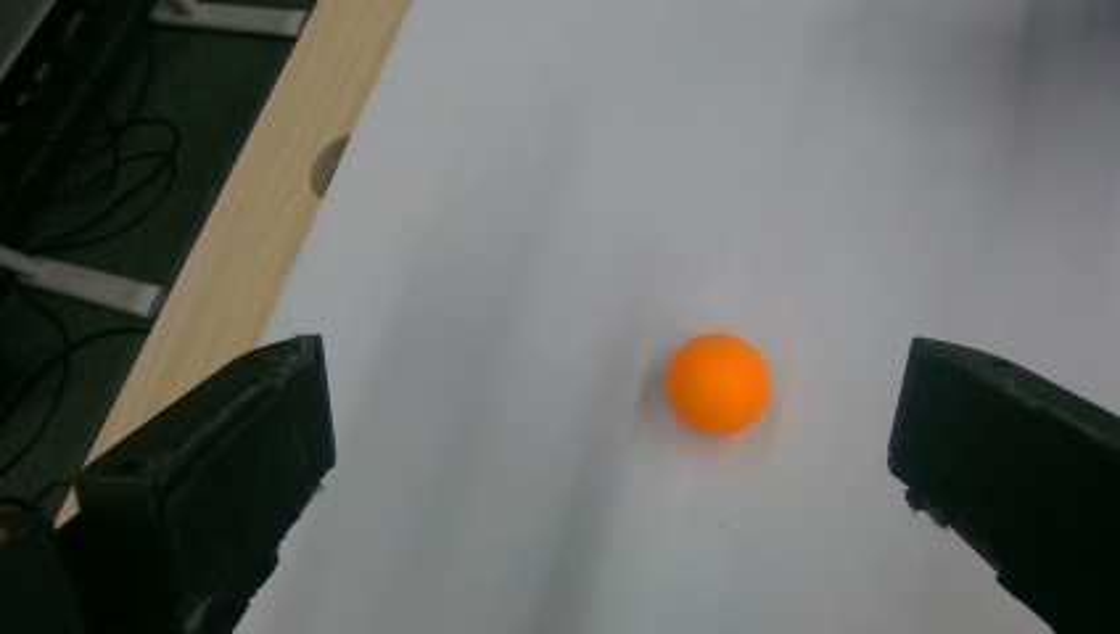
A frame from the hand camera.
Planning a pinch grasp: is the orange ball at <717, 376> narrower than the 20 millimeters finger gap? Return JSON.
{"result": false}

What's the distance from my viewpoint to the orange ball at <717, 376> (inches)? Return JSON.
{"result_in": 8.4}

